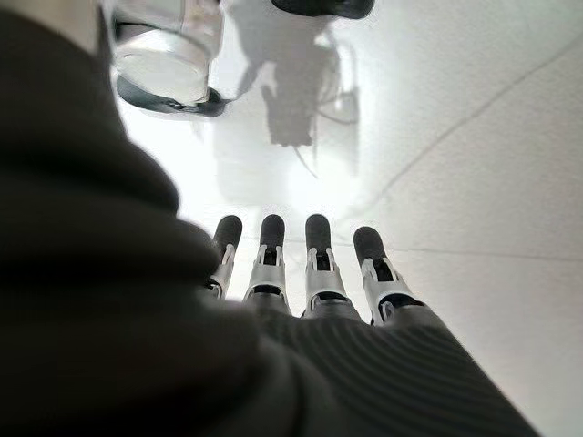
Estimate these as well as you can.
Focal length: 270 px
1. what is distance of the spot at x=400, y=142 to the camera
approximately 51.0 centimeters
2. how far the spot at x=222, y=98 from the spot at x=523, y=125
approximately 55.0 centimeters
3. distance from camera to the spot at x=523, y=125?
approximately 47.9 centimeters
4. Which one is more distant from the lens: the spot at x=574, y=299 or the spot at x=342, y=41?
the spot at x=574, y=299
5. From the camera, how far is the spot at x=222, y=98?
approximately 49.3 centimeters
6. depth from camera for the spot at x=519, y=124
approximately 47.9 centimeters
